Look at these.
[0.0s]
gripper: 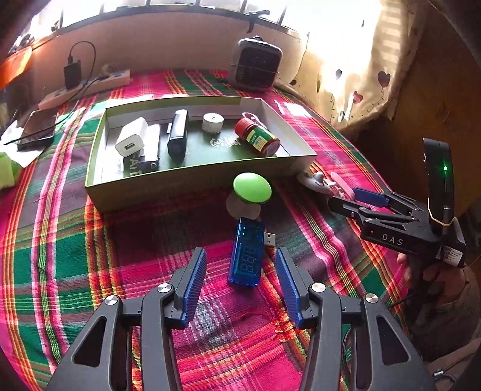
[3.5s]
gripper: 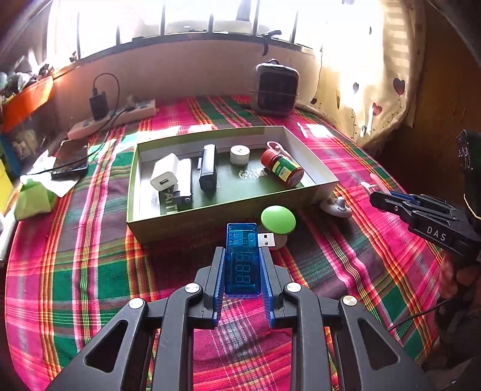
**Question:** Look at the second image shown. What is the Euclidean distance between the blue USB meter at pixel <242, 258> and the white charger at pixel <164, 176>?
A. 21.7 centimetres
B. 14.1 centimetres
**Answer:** B.

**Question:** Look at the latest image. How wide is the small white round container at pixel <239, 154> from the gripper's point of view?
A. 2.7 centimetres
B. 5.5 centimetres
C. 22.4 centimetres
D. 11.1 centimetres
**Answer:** A.

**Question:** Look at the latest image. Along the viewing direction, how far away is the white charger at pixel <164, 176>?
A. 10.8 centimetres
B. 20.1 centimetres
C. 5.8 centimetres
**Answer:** B.

